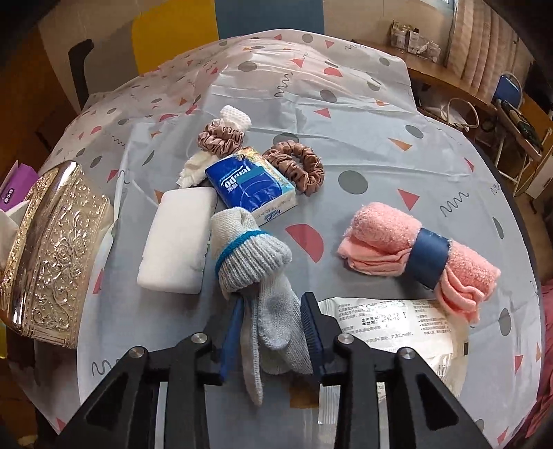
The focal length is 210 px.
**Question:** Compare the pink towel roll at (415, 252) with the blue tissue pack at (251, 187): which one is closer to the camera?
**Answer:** pink towel roll

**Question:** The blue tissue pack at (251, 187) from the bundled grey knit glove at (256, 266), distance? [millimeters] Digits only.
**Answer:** 87

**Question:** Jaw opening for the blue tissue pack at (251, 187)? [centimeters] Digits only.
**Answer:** 5.3

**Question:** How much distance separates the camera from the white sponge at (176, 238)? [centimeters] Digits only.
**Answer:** 16.4

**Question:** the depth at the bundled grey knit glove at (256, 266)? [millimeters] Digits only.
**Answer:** 105

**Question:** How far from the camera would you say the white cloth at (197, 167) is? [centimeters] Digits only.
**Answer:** 20.5

